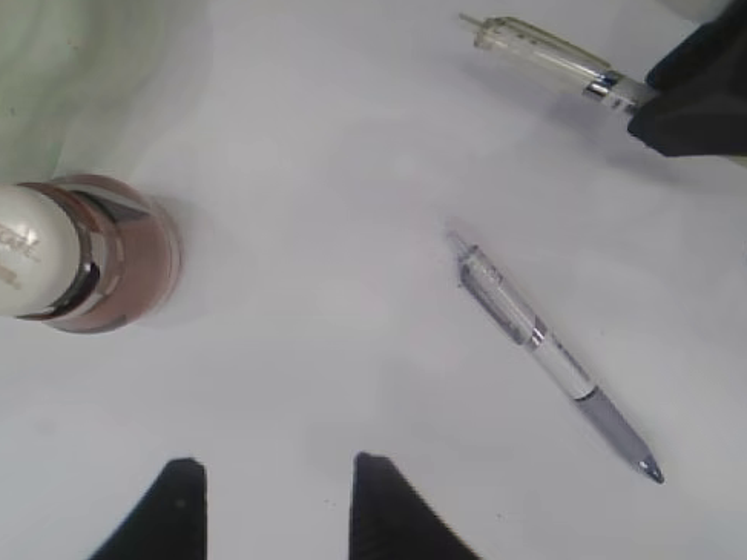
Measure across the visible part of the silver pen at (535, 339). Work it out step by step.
Physical size ≈ 14.6 cm
Edge pixels: (451, 243), (660, 482)
Size in pixels = √((660 - 451)² + (482 - 243)²) = 317 px
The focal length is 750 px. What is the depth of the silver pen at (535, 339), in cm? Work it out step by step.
Distance from the camera = focal length × physical size / size in pixels = 750 × 14.6 / 317 = 34.5 cm
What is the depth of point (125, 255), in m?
0.232
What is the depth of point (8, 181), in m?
0.303
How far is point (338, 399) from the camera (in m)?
0.348
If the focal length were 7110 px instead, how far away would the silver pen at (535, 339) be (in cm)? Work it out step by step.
Distance from the camera = focal length × physical size / size in pixels = 7110 × 14.6 / 317 = 327.5 cm
